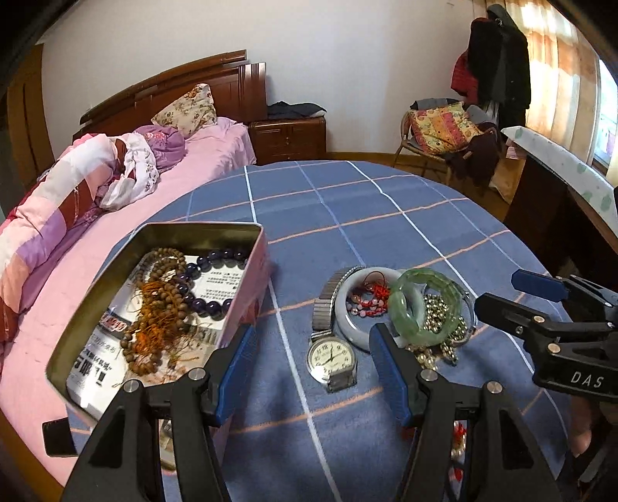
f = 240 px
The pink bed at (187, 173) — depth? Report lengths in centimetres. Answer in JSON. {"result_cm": 82.9}
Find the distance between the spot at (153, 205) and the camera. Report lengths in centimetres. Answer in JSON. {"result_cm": 65.0}
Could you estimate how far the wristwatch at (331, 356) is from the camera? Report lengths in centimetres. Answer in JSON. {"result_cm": 15.8}
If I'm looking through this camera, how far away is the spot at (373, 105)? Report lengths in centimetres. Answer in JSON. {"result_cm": 163.4}
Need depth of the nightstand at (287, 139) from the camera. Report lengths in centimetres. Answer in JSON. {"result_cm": 146.1}
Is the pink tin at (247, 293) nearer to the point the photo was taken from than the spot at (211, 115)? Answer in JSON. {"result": true}
